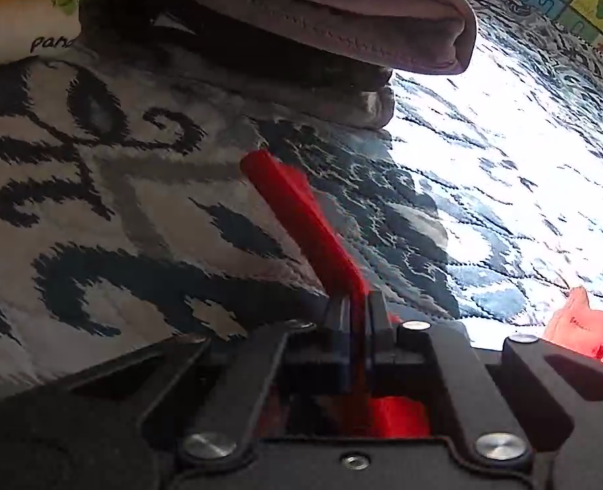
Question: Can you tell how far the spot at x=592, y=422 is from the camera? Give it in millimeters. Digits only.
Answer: 61

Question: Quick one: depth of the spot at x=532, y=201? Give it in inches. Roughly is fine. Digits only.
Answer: 17

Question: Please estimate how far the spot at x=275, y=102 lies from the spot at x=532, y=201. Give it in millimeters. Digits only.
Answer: 263

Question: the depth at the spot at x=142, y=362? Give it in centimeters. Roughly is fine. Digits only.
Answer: 9

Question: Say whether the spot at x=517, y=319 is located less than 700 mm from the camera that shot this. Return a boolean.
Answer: true

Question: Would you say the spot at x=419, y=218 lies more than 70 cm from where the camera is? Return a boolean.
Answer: false

